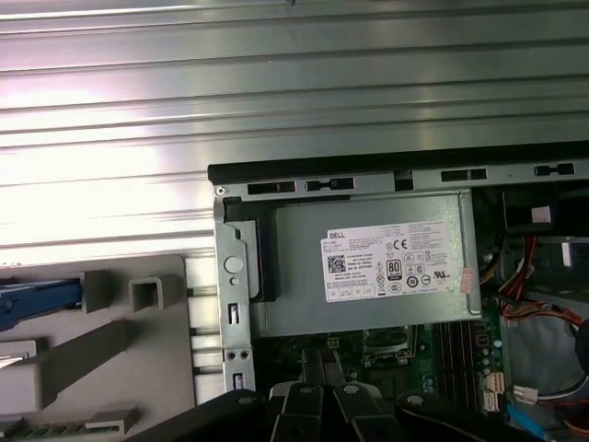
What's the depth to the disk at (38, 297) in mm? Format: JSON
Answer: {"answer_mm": 273}
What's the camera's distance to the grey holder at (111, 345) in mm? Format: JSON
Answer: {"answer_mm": 332}
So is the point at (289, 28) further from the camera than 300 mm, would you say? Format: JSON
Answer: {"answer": true}
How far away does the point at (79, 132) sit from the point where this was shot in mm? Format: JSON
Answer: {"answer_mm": 376}
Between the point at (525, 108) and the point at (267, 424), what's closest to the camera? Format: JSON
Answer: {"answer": "point at (267, 424)"}
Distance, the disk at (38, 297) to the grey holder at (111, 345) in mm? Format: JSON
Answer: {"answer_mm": 85}
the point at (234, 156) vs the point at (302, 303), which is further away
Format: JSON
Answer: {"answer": "point at (234, 156)"}
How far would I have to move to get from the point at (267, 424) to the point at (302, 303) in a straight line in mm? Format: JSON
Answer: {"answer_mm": 113}
